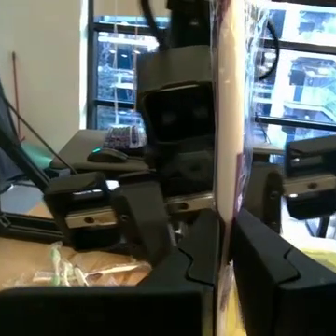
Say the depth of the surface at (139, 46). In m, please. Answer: 3.388 m.
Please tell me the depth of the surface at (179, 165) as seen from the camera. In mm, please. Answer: 189 mm.
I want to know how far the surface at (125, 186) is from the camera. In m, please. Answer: 0.179 m.
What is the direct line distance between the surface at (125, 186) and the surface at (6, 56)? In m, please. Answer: 3.874 m.
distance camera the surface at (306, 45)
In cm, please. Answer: 316.2 cm.
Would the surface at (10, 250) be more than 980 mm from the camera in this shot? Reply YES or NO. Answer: NO.
